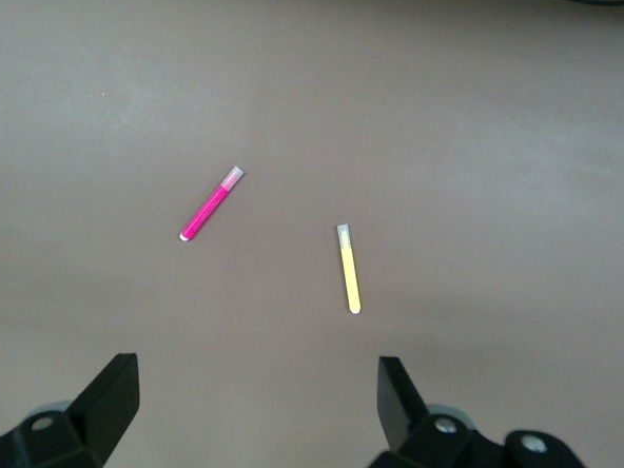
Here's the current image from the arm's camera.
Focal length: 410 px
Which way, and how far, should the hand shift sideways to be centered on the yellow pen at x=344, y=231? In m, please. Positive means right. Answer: +0.094
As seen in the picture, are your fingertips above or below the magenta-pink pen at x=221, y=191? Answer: below
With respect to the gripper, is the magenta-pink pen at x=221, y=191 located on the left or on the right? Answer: left
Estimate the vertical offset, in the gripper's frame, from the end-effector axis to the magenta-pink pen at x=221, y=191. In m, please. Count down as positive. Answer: -0.047
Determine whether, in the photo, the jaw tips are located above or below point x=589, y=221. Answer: below
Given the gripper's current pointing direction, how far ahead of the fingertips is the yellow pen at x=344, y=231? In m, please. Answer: 0.431
